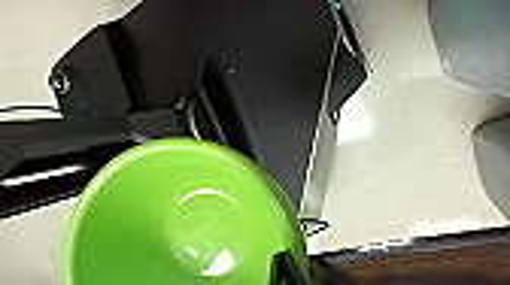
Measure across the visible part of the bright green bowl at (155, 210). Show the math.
True span: about 12.2 cm
Edges: (74, 210), (292, 210)
Apparent span = 292 - 74 = 218 px
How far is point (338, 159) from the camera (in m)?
0.717
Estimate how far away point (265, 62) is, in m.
0.428
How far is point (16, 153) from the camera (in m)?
0.236
